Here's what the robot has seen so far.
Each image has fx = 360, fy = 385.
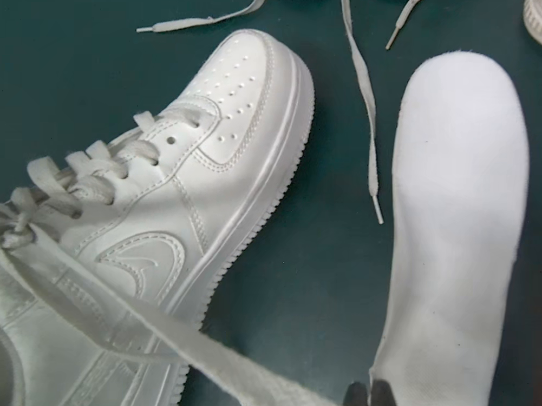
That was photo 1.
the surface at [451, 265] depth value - 190 mm.
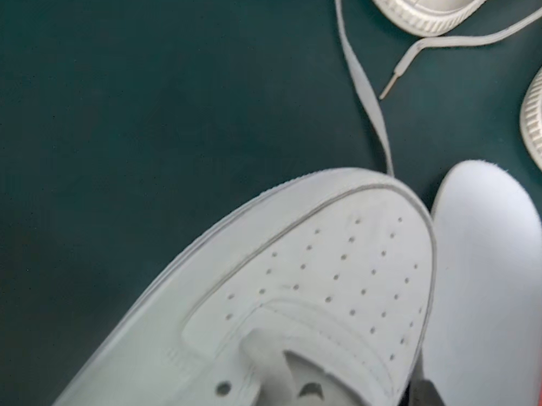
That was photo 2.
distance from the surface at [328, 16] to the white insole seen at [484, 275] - 167 mm.
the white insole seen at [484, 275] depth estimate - 176 mm.
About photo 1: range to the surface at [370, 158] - 249 mm.
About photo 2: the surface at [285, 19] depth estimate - 212 mm.
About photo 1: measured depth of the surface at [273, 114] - 213 mm.
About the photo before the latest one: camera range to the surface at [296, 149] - 228 mm.
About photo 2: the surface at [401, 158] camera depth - 204 mm.
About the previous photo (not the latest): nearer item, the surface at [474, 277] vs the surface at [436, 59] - The surface at [474, 277].
